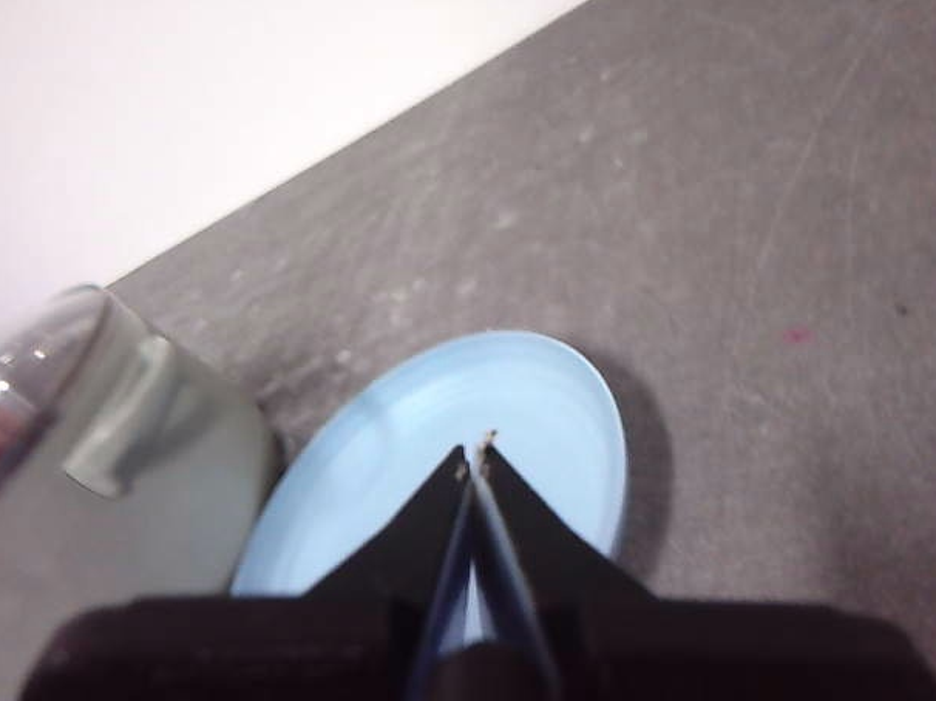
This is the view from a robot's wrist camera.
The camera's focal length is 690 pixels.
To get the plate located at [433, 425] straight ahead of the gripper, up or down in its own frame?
down
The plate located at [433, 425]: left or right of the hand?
left
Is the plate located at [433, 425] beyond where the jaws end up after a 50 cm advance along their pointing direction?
no
